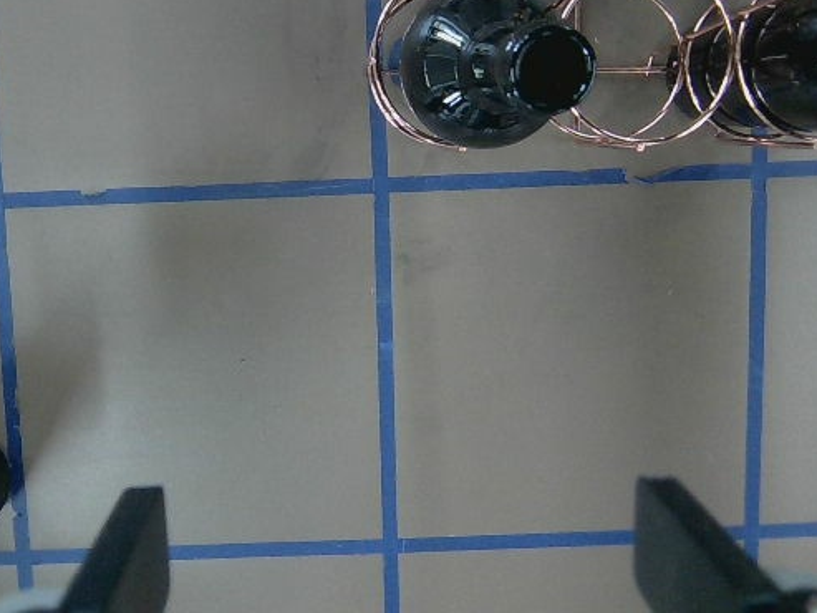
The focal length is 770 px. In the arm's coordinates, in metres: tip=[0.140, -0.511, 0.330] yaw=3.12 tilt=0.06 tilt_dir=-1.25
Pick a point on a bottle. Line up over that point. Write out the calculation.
Bottle: pixel (517, 67)
Spot straight below the gripper: (369, 285)
Gap right in the image ≈ 0.041 m
Gap up in the image ≈ 0.099 m
Image right, in the arm's axes = (cos(yaw), sin(yaw)) = (cos(3.12), sin(3.12)) = (-1.000, 0.022)
Image up, in the arm's axes = (-sin(yaw), cos(yaw)) = (-0.022, -1.000)
Move = gap right × image right + gap up × image up = 0.041 × (-1.000, 0.022) + 0.099 × (-0.022, -1.000) = (-0.043, -0.098) m
Goal = tip + move = (0.140, -0.511) + (-0.043, -0.098) = (0.097, -0.609) m
Distance to move = √((-0.043)² + (-0.098)²) = 0.107 m
Lined up to begin with (within 0.02 m)? 0.107 ≥ 0.02, so no
